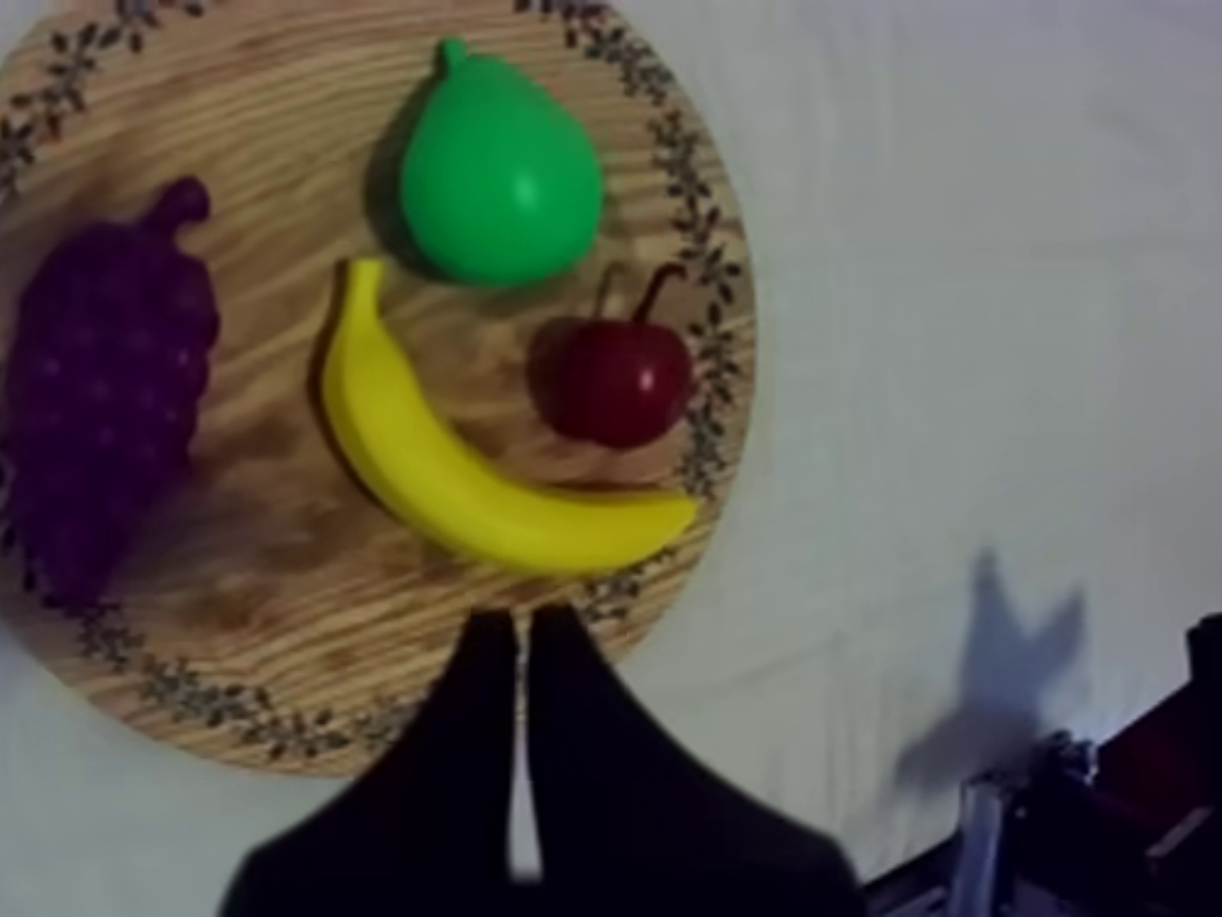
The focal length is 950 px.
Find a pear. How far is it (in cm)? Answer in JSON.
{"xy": [496, 179], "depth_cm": 30.0}
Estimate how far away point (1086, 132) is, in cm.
50.2
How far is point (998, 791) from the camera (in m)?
0.48
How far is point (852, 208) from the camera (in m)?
0.43
